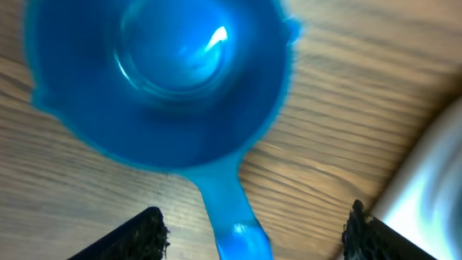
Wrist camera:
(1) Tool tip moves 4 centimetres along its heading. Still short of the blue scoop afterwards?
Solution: Yes
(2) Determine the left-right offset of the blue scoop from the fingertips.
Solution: Left 4.8 centimetres
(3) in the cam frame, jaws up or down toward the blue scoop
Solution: Up
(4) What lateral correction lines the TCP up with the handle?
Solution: Left 0.6 centimetres
